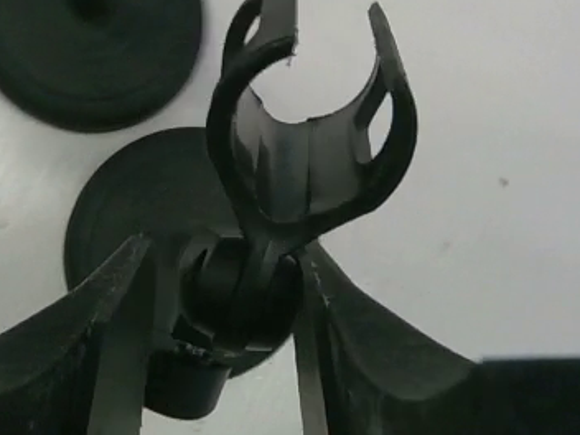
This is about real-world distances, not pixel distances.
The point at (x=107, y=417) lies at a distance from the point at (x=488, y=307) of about 10.8 in.
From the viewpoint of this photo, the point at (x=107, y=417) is 3.9 in away.
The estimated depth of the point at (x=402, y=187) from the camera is 13.1 in.
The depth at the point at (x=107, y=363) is 3.9 in.
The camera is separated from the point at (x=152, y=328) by 5.6 in.
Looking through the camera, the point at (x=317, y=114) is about 12.7 in away.
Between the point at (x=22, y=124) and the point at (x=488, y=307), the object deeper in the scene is the point at (x=488, y=307).
